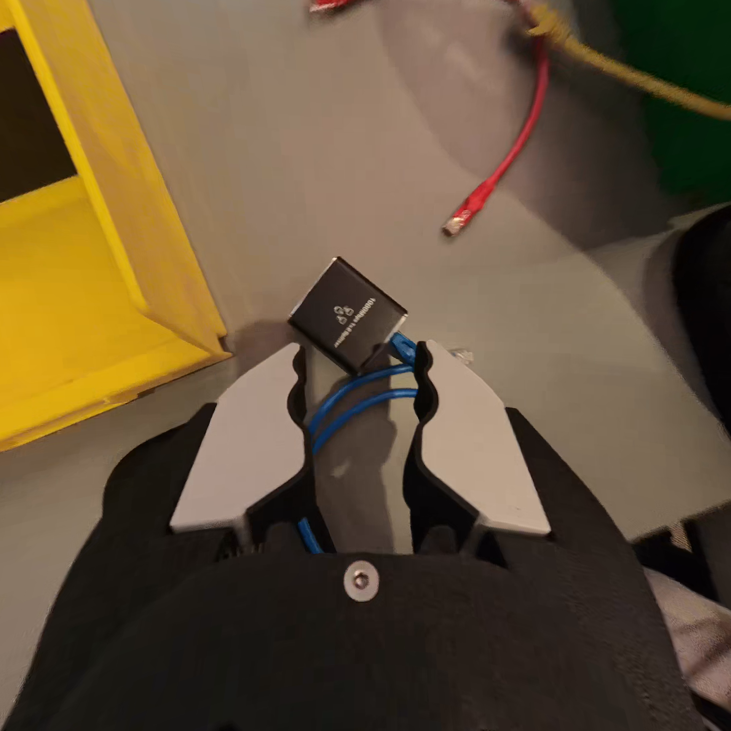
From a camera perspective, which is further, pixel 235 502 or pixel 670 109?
pixel 670 109

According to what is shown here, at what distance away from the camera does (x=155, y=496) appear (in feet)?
0.214

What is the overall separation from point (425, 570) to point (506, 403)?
0.186 m

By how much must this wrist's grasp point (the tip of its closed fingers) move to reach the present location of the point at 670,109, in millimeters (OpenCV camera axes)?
(195, -154, 51)

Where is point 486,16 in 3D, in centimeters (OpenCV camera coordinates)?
(8.2, -23.7, 20.9)

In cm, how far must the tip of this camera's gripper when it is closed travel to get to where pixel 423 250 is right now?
10.6

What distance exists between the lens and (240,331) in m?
0.209

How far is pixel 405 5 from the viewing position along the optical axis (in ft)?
0.680

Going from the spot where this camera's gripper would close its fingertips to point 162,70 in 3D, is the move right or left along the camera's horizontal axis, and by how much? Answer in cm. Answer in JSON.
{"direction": "left", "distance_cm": 13.4}

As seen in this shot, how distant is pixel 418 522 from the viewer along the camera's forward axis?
0.209 metres

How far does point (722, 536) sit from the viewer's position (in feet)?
1.061

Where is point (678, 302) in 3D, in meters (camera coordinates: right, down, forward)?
(0.218, -0.044, 0.214)

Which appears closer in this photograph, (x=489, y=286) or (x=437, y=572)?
(x=437, y=572)

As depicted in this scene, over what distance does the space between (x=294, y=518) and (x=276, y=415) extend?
2.7 centimetres

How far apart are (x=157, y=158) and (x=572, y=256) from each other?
0.290 meters

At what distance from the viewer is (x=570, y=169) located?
0.212 metres

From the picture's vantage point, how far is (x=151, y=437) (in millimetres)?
208

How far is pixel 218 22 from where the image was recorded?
20.4 centimetres

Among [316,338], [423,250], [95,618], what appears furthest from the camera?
[423,250]

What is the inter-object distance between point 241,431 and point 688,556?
1.769 ft

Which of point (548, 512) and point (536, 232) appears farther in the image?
point (536, 232)

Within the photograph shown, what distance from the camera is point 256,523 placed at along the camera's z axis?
0.064m

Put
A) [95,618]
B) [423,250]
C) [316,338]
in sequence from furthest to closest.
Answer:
1. [423,250]
2. [316,338]
3. [95,618]

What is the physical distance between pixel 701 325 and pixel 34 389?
44.7 centimetres

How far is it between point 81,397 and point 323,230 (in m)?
0.168

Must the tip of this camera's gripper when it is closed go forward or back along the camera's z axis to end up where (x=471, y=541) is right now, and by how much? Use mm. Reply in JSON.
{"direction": "back", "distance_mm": 79}

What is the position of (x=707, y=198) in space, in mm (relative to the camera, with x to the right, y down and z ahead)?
(233, -114, 209)
